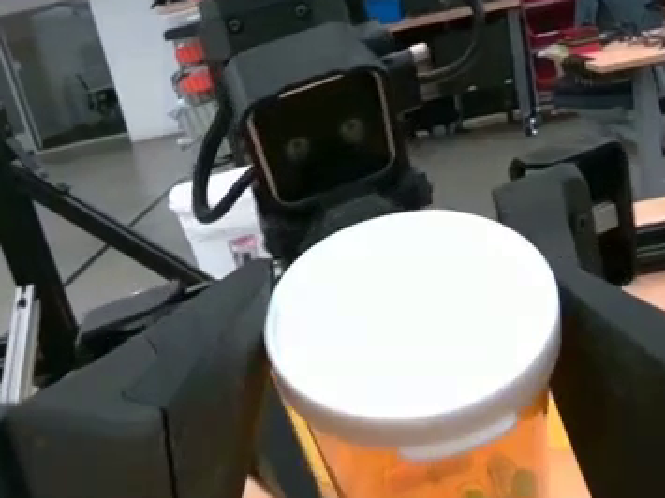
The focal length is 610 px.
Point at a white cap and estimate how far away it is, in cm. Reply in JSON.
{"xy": [414, 313], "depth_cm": 8.8}
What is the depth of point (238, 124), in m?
0.193
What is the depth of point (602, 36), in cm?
286.7
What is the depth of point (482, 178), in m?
3.411
